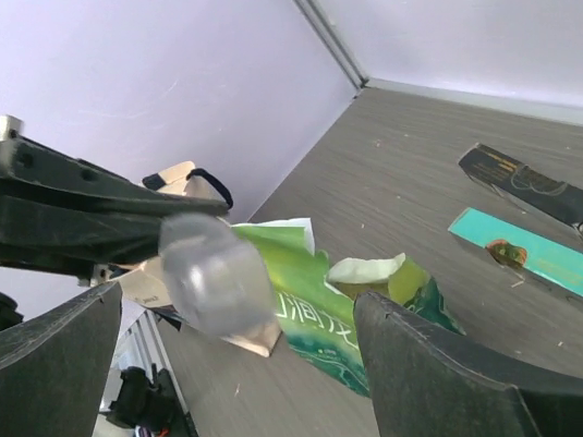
Query: For the teal strip near (532, 256) and the scoop near (216, 276) to be equally far from the camera by moving only the teal strip near (532, 256), should the teal strip near (532, 256) go toward the camera or away from the camera?
Result: toward the camera
Query: If a flashlight at the teal strip near (532, 256) were aimed straight at the scoop near (216, 276), which way across the photo would its beam point, left or right?
Result: left
Query: To bring the camera into contact with one of the scoop near (216, 276) or the teal strip near (532, 256), which needs more travel?
Result: the teal strip
Query: In the camera image, with column numbers increasing leftward, does the teal strip near (532, 256) have a larger or smaller column number than the gripper?
Result: smaller
